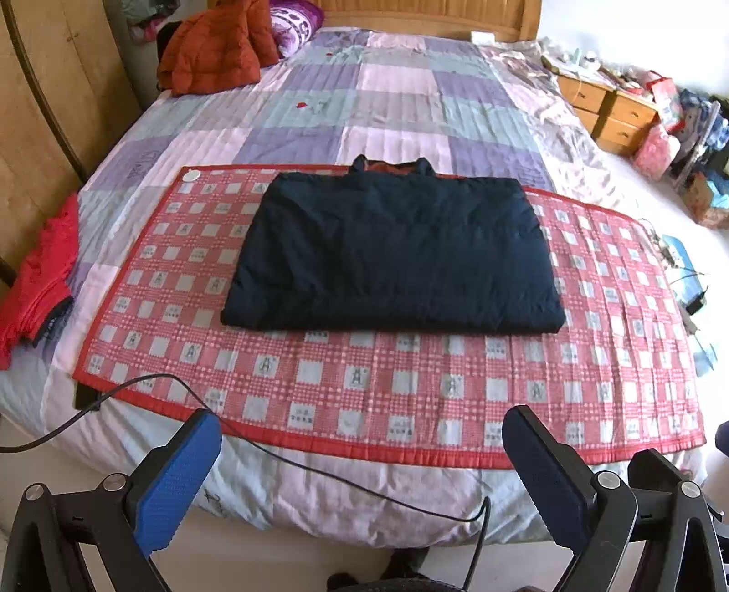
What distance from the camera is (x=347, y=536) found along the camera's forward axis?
32.8cm

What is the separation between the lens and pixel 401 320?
0.47 metres

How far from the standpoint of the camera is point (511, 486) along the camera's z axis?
342mm

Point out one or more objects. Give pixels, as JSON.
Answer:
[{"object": "red checked mat", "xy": [365, 378]}, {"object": "orange-red puffer coat", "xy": [214, 46]}, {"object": "black cable", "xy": [292, 461]}, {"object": "dark navy jacket", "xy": [393, 256]}, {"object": "bed", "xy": [365, 104]}, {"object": "red garment", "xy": [38, 273]}]

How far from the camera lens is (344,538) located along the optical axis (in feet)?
1.08

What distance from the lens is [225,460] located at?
373 millimetres
